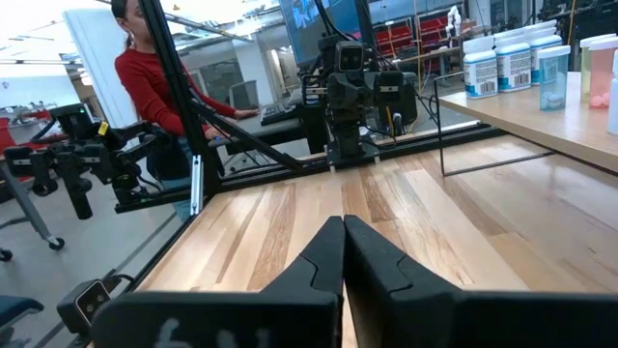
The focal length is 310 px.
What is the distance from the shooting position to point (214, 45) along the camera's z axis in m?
4.21

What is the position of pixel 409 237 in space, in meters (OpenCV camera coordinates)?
(0.134, 0.085, 0.435)

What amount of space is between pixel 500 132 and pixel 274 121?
0.80 m

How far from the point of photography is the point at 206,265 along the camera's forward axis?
0.49 meters

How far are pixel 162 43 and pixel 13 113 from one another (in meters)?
4.46

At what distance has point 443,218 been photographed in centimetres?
45.6

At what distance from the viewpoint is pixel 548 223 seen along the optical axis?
0.39m

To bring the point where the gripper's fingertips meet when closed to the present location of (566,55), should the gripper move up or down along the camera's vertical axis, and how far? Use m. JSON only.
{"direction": "up", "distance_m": 0.139}

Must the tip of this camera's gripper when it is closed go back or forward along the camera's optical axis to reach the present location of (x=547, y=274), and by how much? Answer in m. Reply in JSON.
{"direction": "forward", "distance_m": 0.210}

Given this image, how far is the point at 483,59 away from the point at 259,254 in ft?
1.43

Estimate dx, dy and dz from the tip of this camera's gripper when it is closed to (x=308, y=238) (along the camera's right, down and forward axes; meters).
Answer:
(-0.018, 0.079, 0.386)

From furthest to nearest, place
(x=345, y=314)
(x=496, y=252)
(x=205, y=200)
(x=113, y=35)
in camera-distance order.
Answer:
1. (x=113, y=35)
2. (x=205, y=200)
3. (x=496, y=252)
4. (x=345, y=314)

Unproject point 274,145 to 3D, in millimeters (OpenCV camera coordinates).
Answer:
(-152, -121, 1241)

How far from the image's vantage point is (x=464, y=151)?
684mm

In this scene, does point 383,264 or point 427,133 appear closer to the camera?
point 383,264

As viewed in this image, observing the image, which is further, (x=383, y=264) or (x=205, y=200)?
(x=205, y=200)

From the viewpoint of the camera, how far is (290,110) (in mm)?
1213

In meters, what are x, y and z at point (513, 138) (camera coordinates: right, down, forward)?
(0.441, -0.082, 0.686)

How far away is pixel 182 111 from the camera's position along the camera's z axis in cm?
72.9

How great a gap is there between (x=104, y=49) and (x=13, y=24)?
2.46m

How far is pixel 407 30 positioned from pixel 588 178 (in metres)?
3.41

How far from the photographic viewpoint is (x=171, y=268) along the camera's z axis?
0.51 meters

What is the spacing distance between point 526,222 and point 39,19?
17.400 feet

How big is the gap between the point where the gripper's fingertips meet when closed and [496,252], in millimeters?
335

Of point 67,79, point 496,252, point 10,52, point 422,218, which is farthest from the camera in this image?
point 67,79

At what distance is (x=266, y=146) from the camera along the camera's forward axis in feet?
2.53

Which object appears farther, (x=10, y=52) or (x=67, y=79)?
(x=67, y=79)
